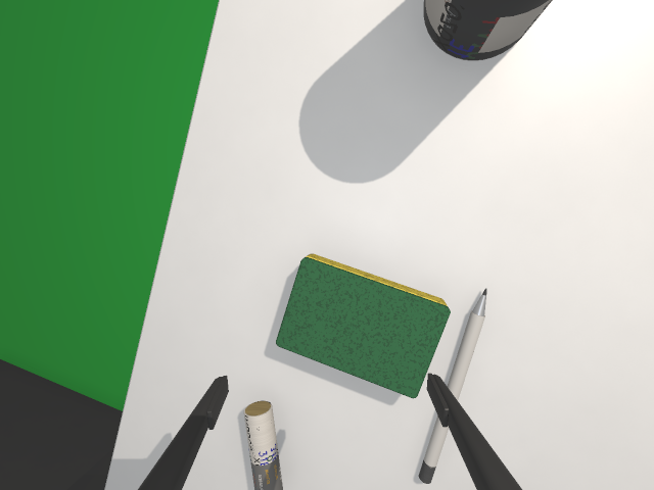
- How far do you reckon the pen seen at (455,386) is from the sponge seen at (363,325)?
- About 0.077 m.
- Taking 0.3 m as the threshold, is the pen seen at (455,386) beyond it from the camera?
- No.
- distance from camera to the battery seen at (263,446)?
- It's about 0.252 m away.
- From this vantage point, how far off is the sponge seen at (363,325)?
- It's about 0.225 m away.
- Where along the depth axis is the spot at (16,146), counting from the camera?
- I'd estimate 1.338 m.
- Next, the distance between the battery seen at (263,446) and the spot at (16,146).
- Approximately 1.663 m.
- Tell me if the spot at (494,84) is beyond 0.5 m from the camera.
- No.
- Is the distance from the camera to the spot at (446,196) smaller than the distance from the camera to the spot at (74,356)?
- Yes.
